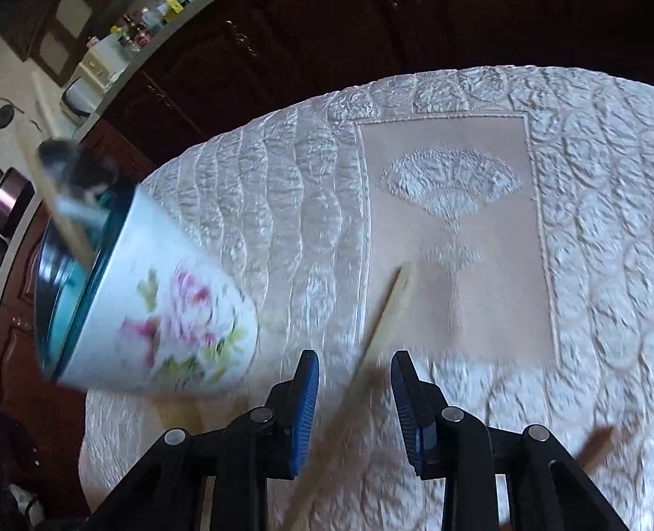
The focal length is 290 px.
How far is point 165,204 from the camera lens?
0.258 m

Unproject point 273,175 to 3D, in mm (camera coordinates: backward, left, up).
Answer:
(-200, 39, 65)

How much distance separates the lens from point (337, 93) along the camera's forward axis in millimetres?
177

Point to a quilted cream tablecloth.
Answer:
(604, 235)

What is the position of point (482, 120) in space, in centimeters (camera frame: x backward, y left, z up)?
(-12.9, -8.3, 8.2)

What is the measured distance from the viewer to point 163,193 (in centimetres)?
26.2

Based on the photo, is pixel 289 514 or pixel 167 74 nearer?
pixel 289 514

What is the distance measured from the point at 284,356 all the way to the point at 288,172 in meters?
0.121

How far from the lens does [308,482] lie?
117 mm

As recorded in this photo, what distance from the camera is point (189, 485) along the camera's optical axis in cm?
5.3

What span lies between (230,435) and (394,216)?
13.4cm

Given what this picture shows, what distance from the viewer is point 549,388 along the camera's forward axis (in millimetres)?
90

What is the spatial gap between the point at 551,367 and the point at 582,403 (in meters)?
0.025

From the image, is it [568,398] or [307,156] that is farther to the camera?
[307,156]

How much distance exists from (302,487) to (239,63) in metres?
0.928

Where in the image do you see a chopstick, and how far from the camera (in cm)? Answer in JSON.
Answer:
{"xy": [383, 315], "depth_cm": 14.2}

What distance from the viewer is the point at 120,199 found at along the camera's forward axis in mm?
99

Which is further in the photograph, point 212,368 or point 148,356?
point 212,368

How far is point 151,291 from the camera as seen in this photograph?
10.8 cm
